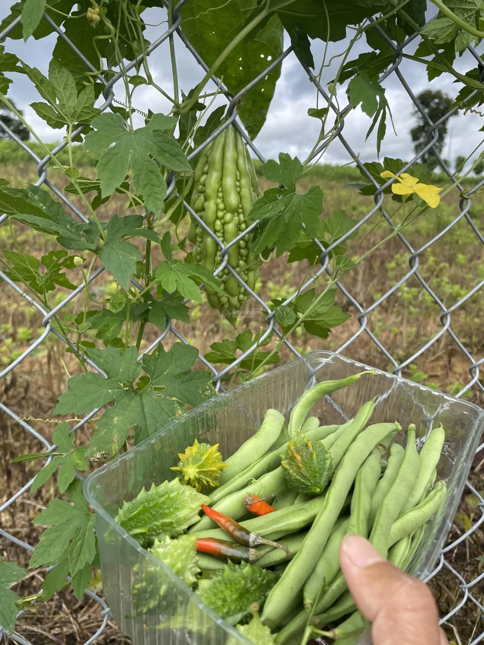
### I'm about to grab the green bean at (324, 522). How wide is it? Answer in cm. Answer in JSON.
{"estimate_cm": 1.7}

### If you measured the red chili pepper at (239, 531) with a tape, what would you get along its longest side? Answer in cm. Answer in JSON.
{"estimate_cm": 4.9}

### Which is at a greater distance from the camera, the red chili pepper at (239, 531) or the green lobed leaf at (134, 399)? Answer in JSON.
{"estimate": "green lobed leaf"}

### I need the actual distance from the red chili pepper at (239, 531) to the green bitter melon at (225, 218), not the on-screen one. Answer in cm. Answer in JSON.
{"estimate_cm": 19.8}

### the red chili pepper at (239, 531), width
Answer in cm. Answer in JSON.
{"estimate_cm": 0.8}

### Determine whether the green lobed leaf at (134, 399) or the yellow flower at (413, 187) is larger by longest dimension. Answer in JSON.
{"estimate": "green lobed leaf"}

